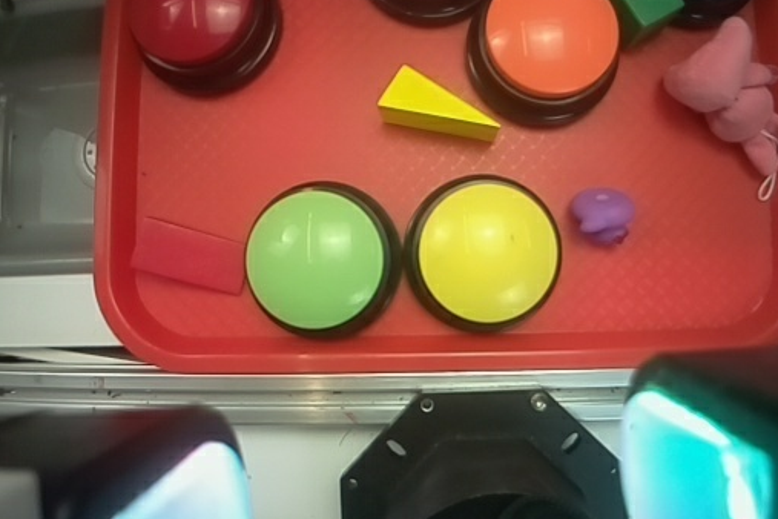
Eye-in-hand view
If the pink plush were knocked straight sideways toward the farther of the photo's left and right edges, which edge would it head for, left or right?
left
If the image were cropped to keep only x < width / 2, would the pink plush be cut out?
yes
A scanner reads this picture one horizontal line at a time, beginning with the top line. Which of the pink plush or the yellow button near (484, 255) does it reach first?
the pink plush
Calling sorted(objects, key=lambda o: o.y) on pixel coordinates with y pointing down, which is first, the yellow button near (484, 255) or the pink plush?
the pink plush
